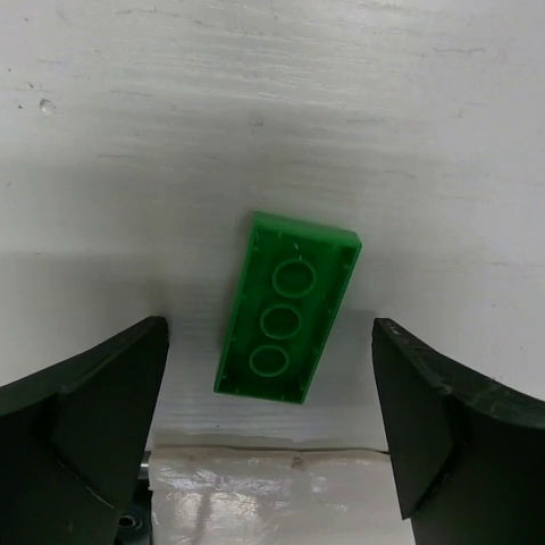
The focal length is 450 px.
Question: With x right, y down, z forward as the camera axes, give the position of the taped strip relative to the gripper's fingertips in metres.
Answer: 0.005, 0.076, 0.044

